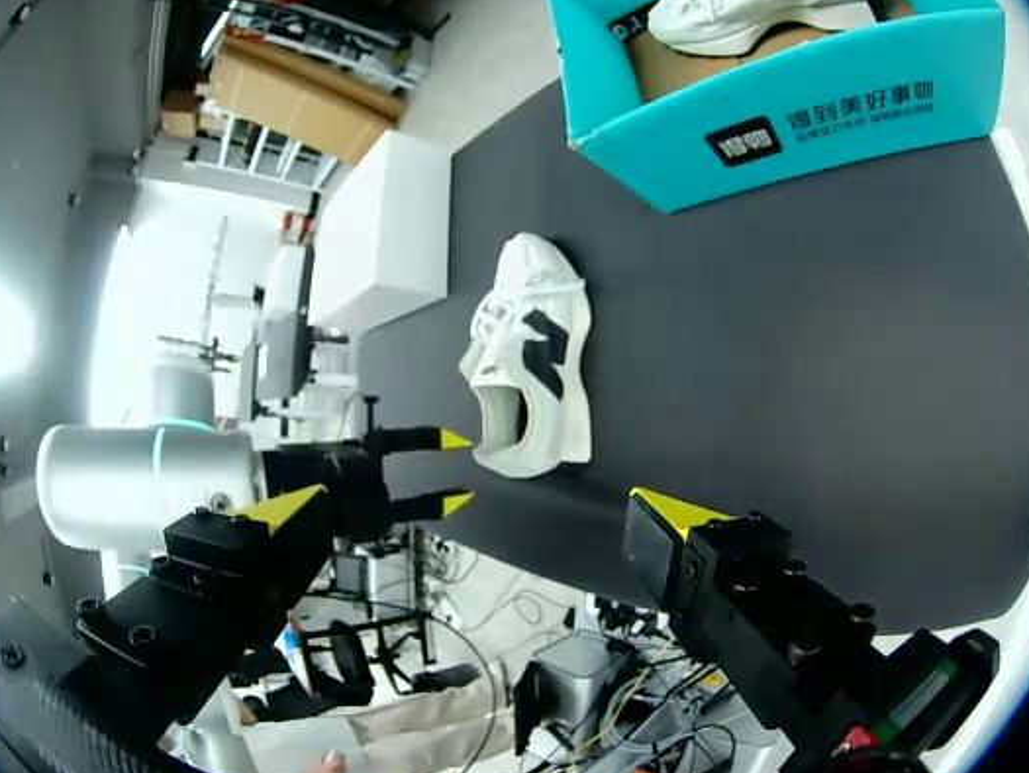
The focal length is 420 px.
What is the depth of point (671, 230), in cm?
38.5
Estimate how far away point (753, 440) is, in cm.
29.8
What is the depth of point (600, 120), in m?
0.324
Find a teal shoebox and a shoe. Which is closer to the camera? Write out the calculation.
Teal shoebox: at (694, 130), depth: about 25.1 cm
Shoe: at (532, 322), depth: about 43.3 cm
Comparison: 25.1 < 43.3
Closer to the camera: teal shoebox
